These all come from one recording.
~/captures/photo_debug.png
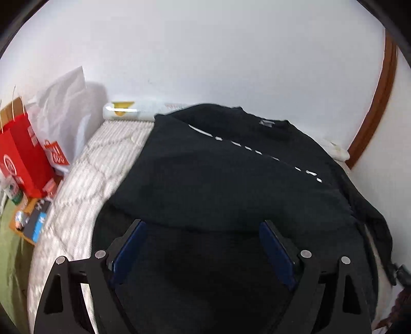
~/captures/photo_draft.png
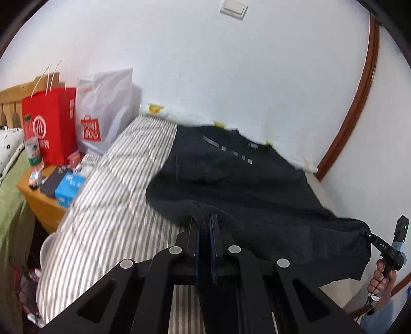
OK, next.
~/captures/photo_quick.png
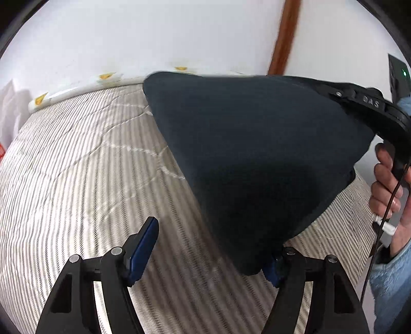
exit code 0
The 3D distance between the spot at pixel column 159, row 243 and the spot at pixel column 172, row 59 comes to 50.6 centimeters.
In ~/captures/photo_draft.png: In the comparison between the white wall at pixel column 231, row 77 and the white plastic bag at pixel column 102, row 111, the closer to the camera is the white plastic bag.
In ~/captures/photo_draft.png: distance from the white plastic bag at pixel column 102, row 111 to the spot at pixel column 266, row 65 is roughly 60.2 centimeters
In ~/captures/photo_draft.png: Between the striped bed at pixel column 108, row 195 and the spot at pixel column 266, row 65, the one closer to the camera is the striped bed at pixel column 108, row 195.
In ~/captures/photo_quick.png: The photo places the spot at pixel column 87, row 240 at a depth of 9.3 centimeters.
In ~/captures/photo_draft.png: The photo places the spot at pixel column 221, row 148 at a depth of 43.5 centimeters.
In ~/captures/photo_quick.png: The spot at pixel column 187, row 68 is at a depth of 42.3 centimeters.
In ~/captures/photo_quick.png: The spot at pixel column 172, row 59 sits 38.4 centimeters from the camera.
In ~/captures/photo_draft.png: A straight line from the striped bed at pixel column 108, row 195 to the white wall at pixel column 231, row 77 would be 54.1 centimeters long.
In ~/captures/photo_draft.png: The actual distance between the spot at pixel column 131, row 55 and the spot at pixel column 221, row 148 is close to 47.9 centimeters.
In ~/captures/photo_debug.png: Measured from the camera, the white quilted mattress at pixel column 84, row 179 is 21.5 centimeters away.
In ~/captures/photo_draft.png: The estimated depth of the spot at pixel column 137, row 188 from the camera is 26.5 centimeters.
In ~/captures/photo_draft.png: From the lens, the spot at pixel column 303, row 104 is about 54.3 centimeters away.
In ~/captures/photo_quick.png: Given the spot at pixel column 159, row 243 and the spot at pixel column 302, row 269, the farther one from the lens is the spot at pixel column 159, row 243.
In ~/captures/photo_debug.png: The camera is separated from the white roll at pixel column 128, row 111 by 33.2 centimeters.
